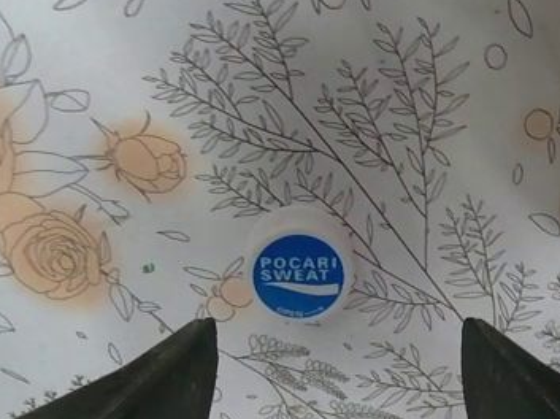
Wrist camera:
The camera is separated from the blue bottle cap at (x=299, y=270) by 165 millimeters.
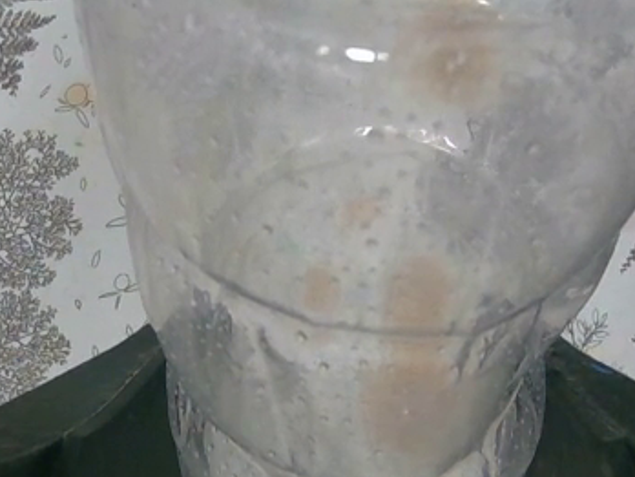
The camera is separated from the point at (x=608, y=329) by 276 millimeters.
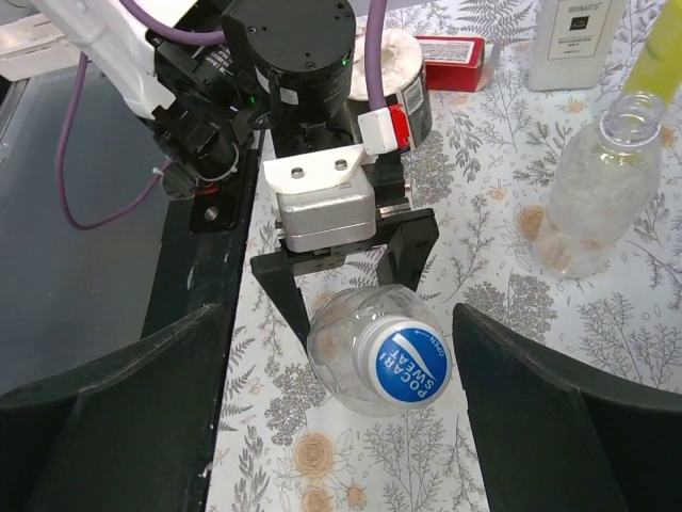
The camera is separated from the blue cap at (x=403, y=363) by 138 millimeters.
